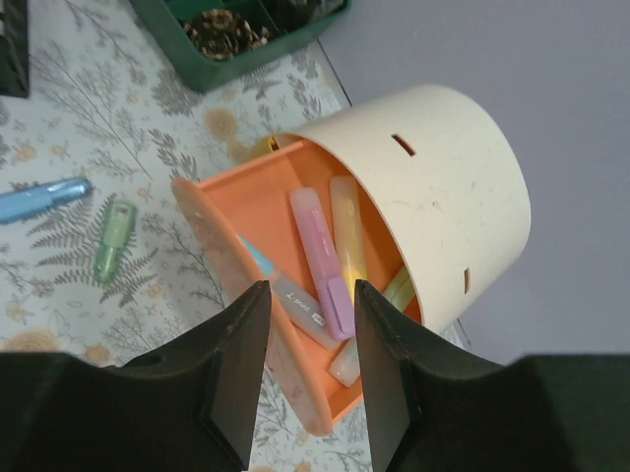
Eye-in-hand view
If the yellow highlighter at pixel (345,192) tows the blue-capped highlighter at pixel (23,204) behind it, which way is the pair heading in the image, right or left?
right
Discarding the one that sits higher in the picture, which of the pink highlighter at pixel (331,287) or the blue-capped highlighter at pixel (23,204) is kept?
the pink highlighter
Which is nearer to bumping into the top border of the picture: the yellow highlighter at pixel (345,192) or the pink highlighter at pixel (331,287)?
the yellow highlighter
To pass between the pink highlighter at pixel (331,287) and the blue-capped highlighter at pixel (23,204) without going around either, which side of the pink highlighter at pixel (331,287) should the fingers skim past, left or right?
left
